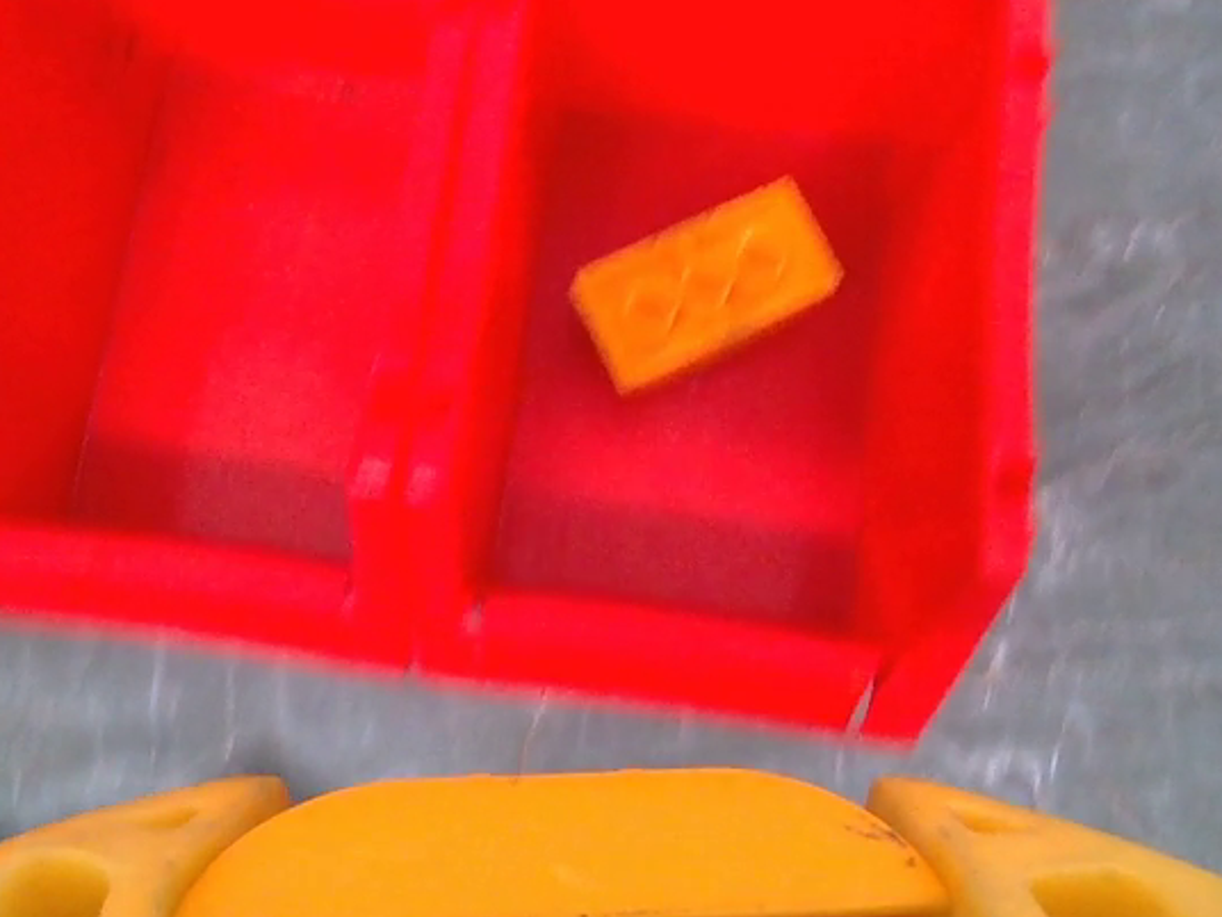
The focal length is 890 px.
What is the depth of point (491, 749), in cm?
24.2
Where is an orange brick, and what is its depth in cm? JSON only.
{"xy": [666, 302], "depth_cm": 23.4}
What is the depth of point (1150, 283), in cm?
25.8
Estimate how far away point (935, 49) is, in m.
0.209
